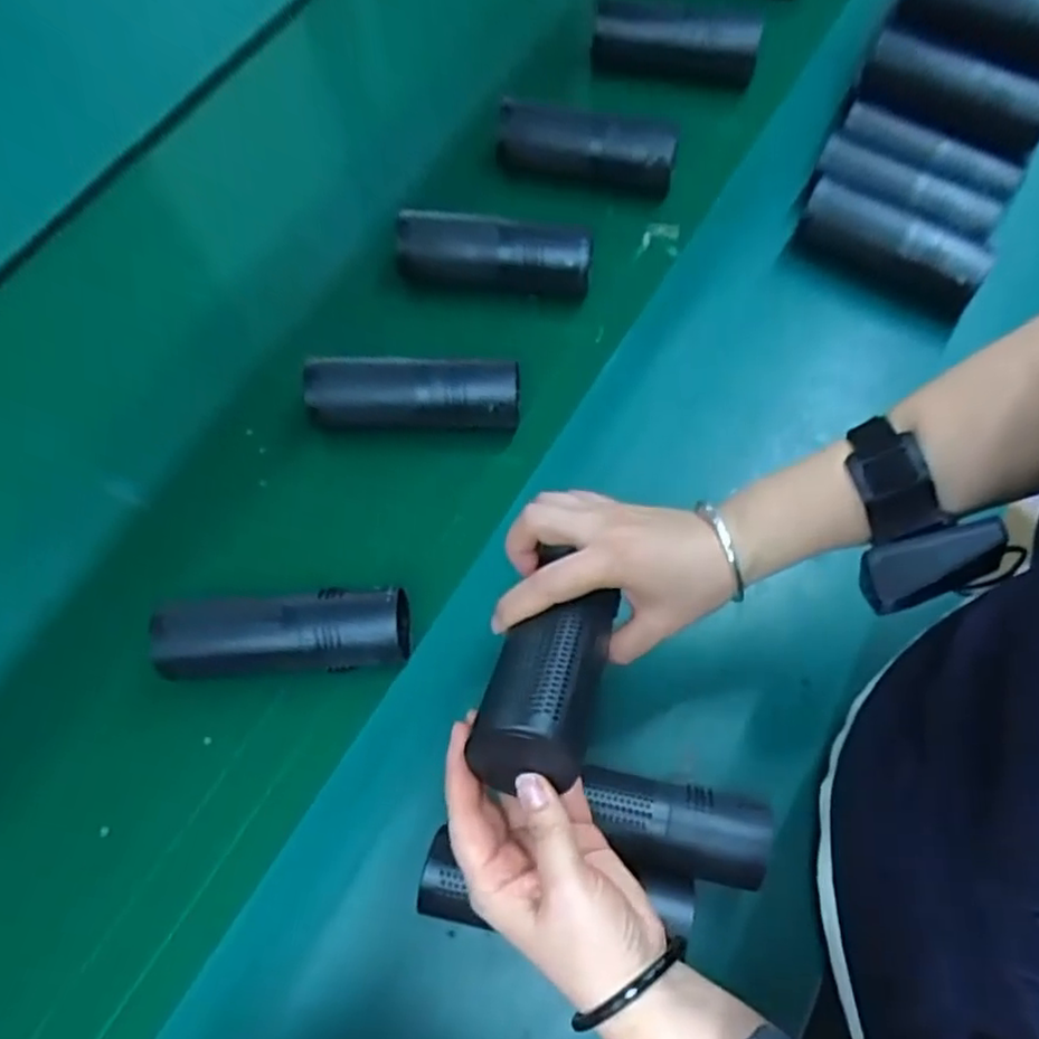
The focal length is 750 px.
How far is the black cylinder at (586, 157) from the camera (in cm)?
69.4
